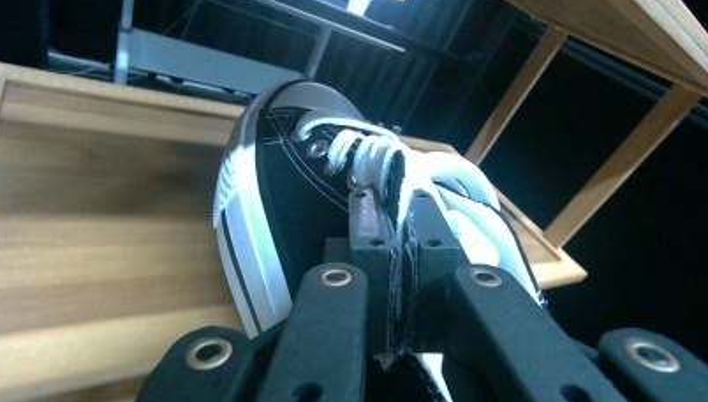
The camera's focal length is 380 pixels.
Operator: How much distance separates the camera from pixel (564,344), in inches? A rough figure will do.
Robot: Depth: 2 inches.
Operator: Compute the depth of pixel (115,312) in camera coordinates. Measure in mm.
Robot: It's roughly 150 millimeters from the lens.
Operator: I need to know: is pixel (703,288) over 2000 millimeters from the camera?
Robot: Nope.
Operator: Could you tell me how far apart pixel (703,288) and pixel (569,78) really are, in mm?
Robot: Around 720 millimeters, point to point.
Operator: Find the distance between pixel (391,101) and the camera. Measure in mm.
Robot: 2028 millimeters.
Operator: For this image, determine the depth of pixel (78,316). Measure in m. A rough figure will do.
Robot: It's 0.14 meters away.
